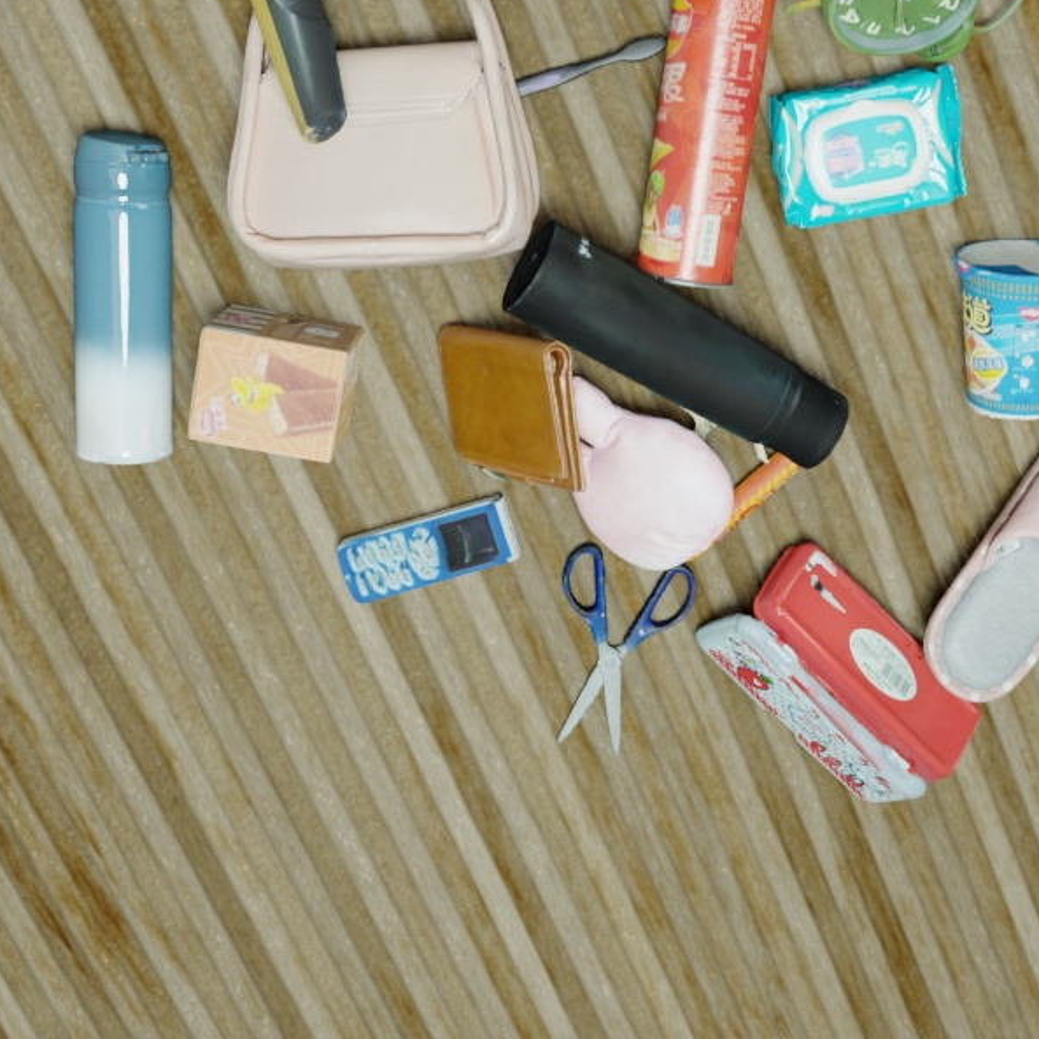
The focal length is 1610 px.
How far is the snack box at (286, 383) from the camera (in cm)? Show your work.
Edges: (195, 366), (349, 394)
Real span parallel to the image plane ≈ 10.6 cm
Span in the image = √((349 − 195)² + (394 − 366)²) = 157 px
Depth = focal length × real span ÷ span in the image = 1610 × 10.6 ÷ 157 = 108.7 cm
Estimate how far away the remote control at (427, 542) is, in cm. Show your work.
Edges: (342, 574), (512, 525)
Real span parallel to the image plane ≈ 12.7 cm
Span in the image = √((512 − 342)² + (574 − 525)²) = 177 px
Depth = focal length × real span ÷ span in the image = 1610 × 12.7 ÷ 177 = 115.5 cm
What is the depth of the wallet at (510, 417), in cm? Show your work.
Edges: (510, 332), (510, 479)
Real span parallel to the image plane ≈ 10.0 cm
Span in the image = 479 − 332 = 147 px
Depth = focal length × real span ÷ span in the image = 1610 × 10.0 ÷ 147 = 109.5 cm
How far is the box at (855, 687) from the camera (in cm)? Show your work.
Edges: (761, 583), (950, 774)
Real span parallel to the image plane ≈ 20.1 cm
Span in the image = √((950 − 761)² + (774 − 583)²) = 269 px
Depth = focal length × real span ÷ span in the image = 1610 × 20.1 ÷ 269 = 120.3 cm
